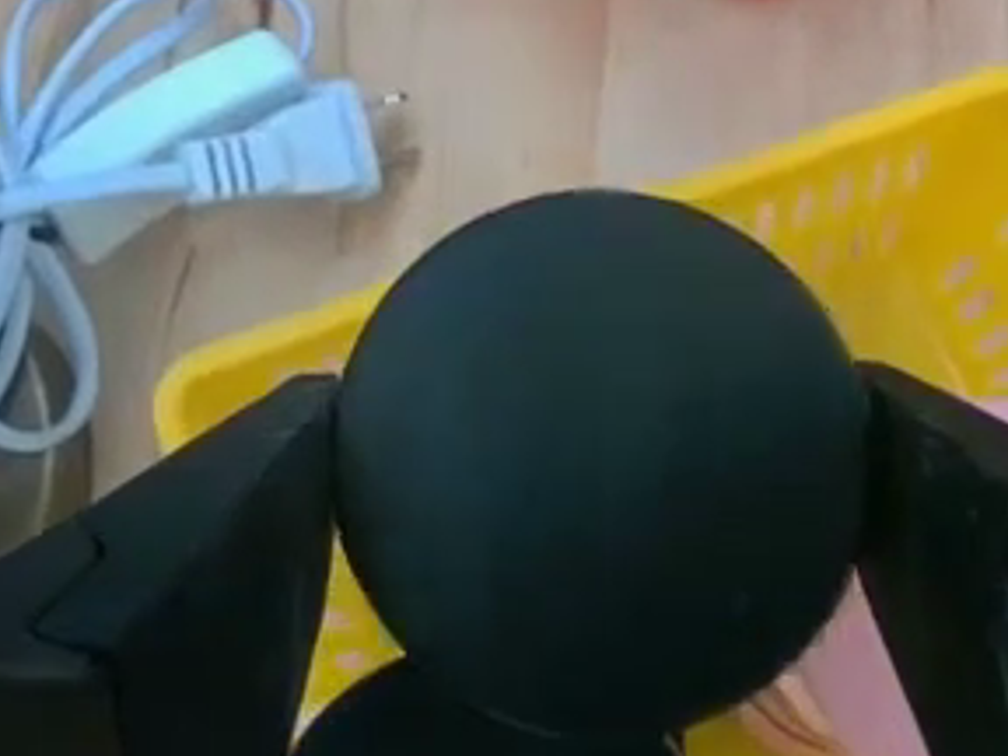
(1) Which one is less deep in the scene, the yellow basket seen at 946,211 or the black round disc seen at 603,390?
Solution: In the comparison between the yellow basket seen at 946,211 and the black round disc seen at 603,390, the closer to the camera is the black round disc.
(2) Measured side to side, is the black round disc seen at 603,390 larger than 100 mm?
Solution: nope
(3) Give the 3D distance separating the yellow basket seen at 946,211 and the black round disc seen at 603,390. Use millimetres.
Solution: Going straight from the yellow basket seen at 946,211 to the black round disc seen at 603,390 covers 134 mm.
